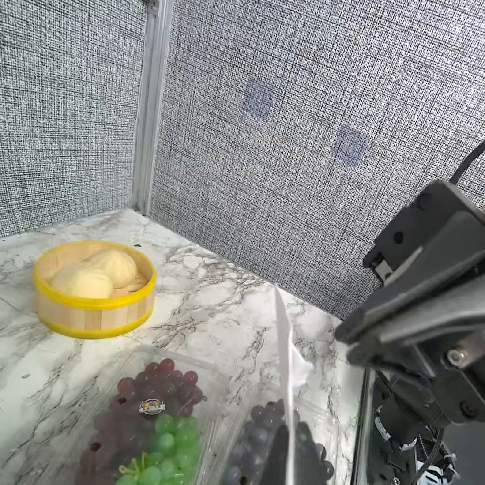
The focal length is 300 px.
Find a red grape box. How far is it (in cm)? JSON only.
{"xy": [127, 475], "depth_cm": 25.6}
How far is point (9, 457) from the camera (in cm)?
28.9
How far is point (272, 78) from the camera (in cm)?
63.1
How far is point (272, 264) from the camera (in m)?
0.79
